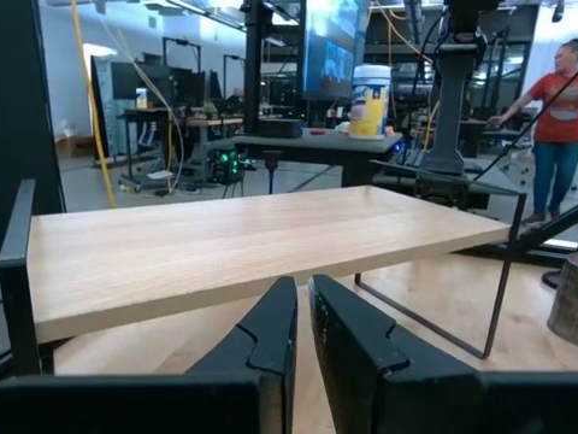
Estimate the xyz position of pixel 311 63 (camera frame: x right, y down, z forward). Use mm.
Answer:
(60, -428, 1093)

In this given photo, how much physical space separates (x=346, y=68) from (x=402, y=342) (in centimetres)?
143.2

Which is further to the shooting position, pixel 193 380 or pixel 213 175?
pixel 213 175

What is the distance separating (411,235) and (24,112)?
269.9 cm

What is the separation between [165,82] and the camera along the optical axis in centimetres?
478.6

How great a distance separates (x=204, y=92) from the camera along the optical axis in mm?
4941

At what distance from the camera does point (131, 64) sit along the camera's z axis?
4645mm

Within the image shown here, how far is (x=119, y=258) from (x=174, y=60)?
5.33 meters

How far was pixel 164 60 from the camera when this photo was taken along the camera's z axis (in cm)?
484.6

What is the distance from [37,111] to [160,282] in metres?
2.74

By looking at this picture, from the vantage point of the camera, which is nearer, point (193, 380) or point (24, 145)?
point (193, 380)

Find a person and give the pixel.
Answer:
(562,111)

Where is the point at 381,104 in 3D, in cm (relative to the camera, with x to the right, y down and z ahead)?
(27.7, -34.2, 120.5)

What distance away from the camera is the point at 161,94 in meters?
4.77

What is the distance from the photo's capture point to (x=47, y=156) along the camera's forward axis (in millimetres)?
2490

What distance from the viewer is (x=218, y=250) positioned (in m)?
0.28

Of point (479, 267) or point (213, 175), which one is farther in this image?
point (213, 175)

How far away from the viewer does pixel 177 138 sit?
16.465 ft
